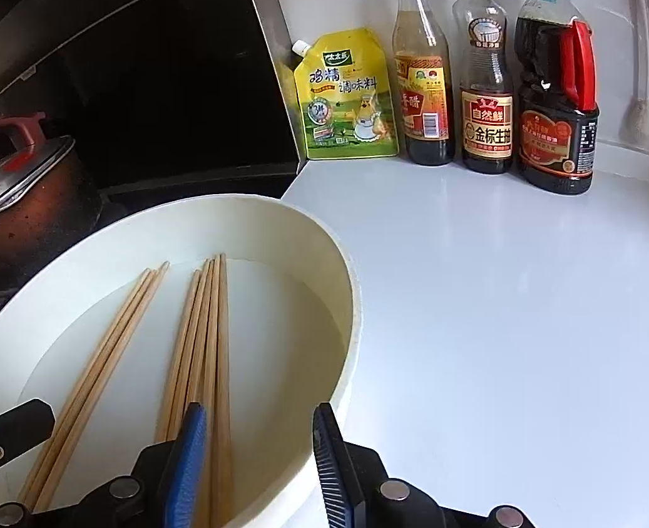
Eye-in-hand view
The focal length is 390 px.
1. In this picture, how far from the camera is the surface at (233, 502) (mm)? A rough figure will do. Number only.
156
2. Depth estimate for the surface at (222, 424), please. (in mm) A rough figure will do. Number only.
190
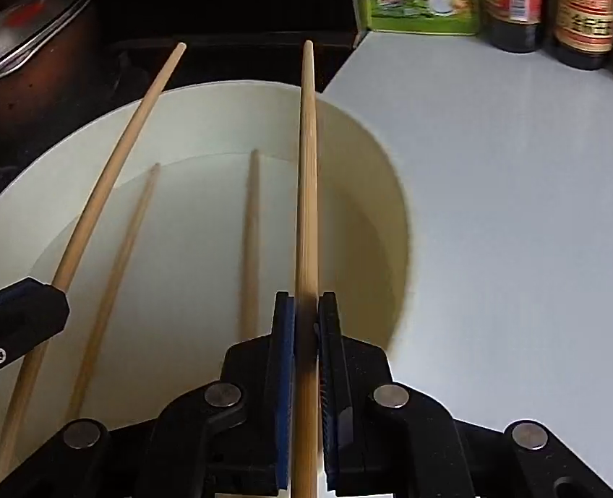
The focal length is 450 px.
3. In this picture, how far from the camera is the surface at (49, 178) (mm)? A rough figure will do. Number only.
290
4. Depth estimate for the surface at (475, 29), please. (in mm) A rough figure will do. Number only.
410
